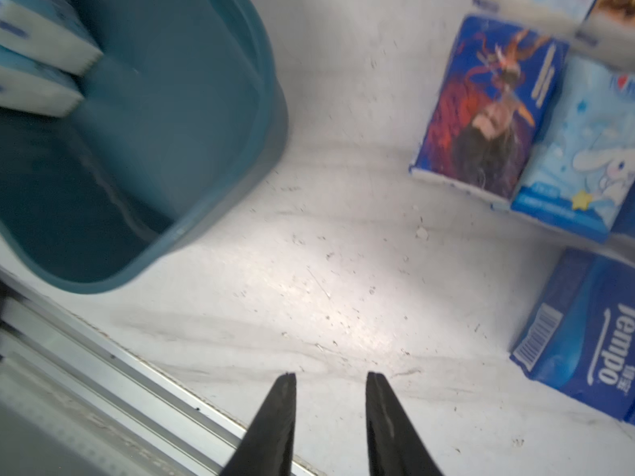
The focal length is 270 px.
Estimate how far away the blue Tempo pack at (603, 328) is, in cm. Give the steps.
Physical span ≈ 7.0 cm
Opposite edges: (570, 396), (634, 267)
Span in pixels = √((634 - 570)² + (396 - 267)²) = 144 px
Depth = focal length · physical span / span in pixels = 270 · 7.0 / 144 = 13.1 cm
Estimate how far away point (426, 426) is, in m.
0.187
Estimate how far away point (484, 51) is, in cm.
13.1
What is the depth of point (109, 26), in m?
0.183
